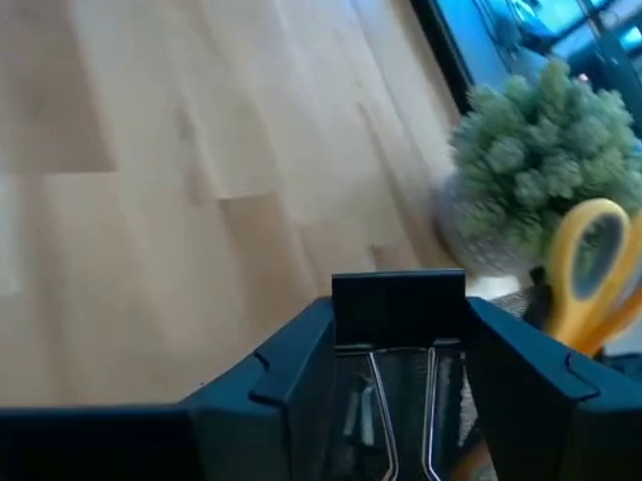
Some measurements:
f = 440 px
The TCP reaches the black binder clip at (x=399, y=310) after a tool-frame translation of 0.002 m left, 0.005 m up and 0.008 m back.
